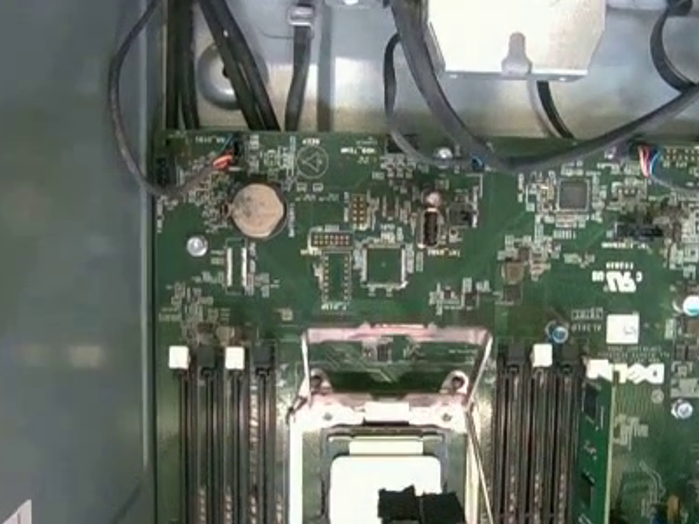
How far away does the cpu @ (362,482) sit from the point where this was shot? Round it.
Depth: 0.27 m.
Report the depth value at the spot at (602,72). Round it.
I'd estimate 0.28 m.
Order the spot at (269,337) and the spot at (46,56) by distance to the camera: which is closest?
That would be the spot at (46,56).
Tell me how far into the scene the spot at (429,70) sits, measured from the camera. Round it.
Close to 0.20 m.
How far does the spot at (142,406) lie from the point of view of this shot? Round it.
Around 0.27 m.
